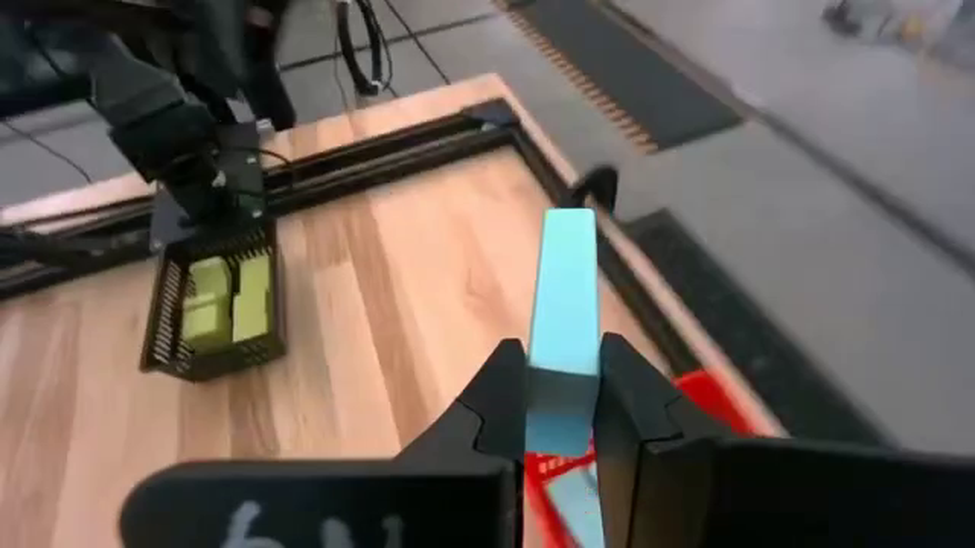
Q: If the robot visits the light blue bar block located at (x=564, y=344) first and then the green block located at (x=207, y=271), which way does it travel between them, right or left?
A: Left.
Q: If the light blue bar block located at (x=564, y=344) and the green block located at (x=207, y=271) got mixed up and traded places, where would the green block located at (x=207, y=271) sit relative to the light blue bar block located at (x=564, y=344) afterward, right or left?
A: Right.
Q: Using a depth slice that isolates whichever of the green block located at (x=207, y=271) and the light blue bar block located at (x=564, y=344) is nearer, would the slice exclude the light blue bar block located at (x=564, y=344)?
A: No.
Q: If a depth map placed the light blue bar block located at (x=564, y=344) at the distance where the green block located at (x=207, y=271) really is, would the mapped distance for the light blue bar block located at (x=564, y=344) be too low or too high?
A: Too high.
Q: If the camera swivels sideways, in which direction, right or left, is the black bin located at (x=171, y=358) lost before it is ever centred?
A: Right.
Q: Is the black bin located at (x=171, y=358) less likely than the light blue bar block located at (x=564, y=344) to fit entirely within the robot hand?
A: Yes.
